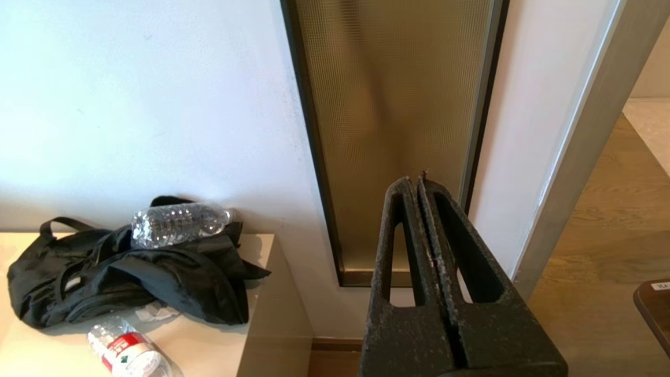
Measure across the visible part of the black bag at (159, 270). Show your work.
Physical size ≈ 52.4 cm
Edges: (7, 273), (262, 268)
Apparent size = √((262 − 7)² + (273 − 268)²) = 255 px
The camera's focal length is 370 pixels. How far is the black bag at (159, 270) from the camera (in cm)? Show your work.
Distance = focal length × physical size / apparent size = 370 × 52.4 / 255 = 76.0 cm
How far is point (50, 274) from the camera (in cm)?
73.9
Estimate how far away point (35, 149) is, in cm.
68.5
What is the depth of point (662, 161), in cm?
169.8
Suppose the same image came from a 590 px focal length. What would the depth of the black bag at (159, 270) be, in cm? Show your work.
Distance = focal length × physical size / apparent size = 590 × 52.4 / 255 = 121.2 cm
